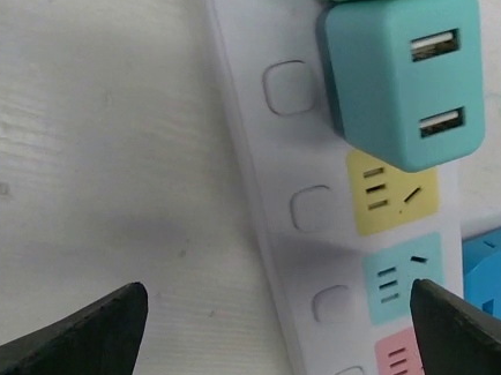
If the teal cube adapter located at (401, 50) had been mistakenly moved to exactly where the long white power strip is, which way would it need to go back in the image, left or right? right
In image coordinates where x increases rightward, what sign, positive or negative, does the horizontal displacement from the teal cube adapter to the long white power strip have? negative
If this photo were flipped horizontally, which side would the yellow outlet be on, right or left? left
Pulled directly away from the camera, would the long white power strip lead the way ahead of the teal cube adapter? yes
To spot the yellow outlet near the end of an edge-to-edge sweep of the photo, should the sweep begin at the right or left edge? left
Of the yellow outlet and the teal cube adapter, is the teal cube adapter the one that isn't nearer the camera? no
